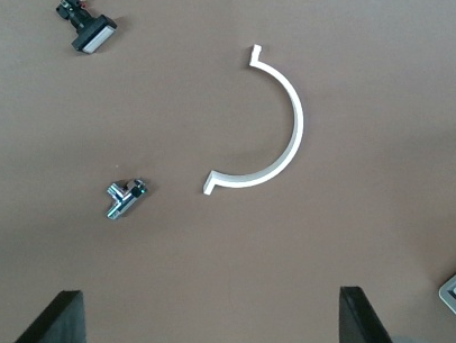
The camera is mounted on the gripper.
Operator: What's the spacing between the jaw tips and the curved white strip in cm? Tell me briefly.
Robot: Something like 38.1cm.
